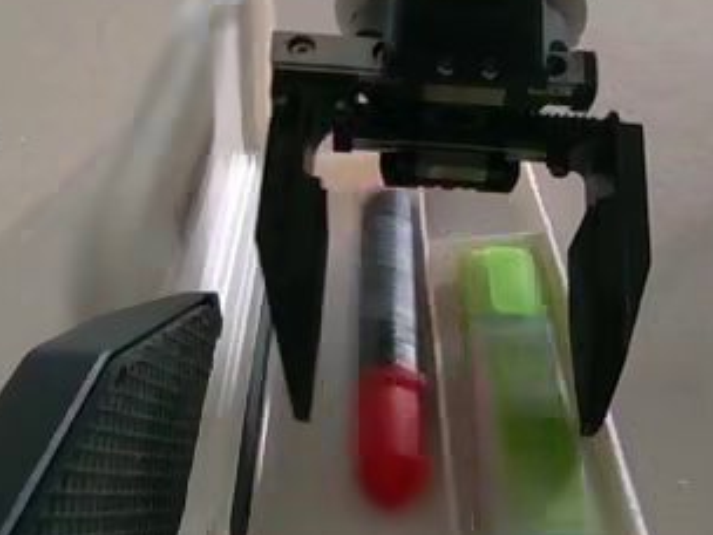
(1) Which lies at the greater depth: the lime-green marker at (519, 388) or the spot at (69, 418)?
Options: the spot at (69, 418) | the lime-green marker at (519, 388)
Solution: the lime-green marker at (519, 388)
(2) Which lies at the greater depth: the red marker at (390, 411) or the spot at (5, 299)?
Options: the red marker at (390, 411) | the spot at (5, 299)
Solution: the spot at (5, 299)
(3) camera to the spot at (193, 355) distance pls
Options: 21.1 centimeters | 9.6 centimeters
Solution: 9.6 centimeters
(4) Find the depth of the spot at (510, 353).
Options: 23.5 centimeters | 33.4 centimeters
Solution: 23.5 centimeters
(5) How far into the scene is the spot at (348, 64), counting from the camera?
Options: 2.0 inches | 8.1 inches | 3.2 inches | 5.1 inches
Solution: 8.1 inches
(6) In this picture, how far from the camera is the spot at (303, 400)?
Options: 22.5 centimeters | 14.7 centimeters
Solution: 22.5 centimeters
